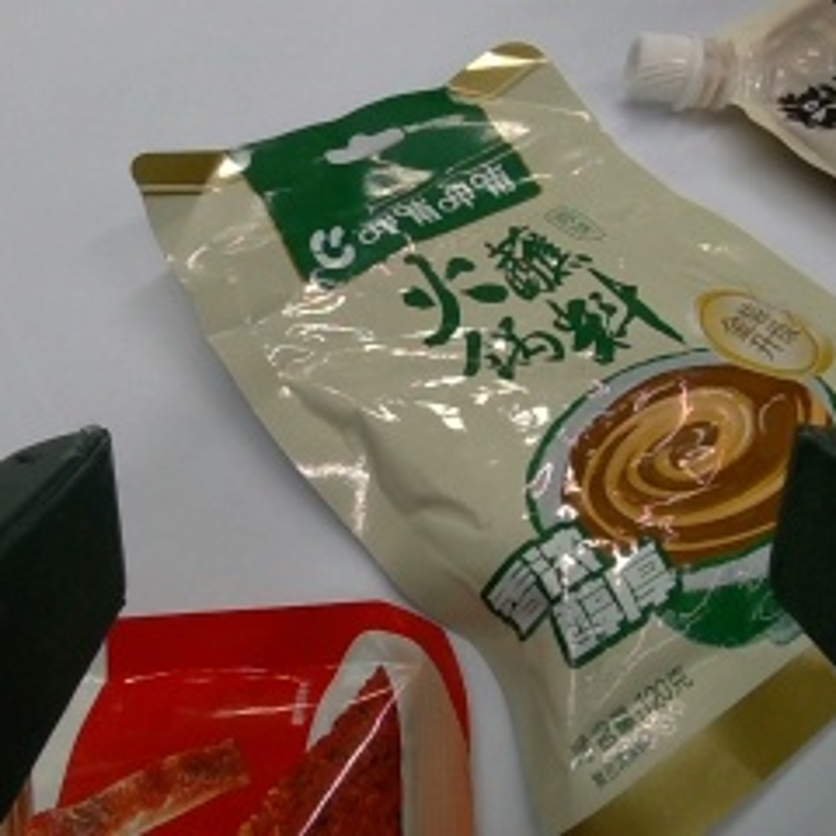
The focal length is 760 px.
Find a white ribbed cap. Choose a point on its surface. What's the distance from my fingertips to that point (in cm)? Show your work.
Where the fingertips would meet: at (430, 468), depth ≈ 11.4 cm
White ribbed cap: at (667, 57), depth ≈ 21.2 cm
Forward = object depth − fingertip depth = 21.2 − 11.4 = 9.8 cm
Right of the fingertips ≈ 7.5 cm
Down from the fingertips ≈ -10.9 cm
Straight-line distance = √(forward² + right² + down²) = √(9.8² + 7.5² + (-10.9)²) = 16.5 cm
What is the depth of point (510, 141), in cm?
21.0
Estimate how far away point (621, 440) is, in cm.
14.4
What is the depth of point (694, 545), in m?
0.130
